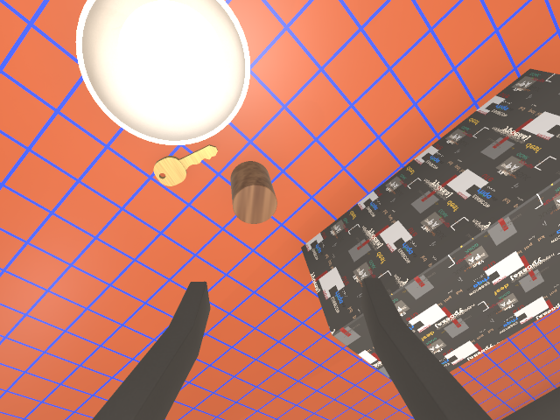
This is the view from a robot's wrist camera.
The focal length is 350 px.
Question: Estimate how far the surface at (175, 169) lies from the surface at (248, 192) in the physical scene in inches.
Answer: 2.2

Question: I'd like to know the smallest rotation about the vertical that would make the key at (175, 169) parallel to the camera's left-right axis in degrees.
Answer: 24

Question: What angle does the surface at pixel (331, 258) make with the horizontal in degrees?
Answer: 90

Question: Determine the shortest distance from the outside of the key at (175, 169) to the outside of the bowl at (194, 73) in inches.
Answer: 0.8

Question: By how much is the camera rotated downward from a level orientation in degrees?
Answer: 58

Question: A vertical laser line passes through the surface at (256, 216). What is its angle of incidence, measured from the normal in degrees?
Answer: 0

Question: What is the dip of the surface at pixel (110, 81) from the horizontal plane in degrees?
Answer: 57

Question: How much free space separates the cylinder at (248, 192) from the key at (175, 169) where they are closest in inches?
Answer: 0.6

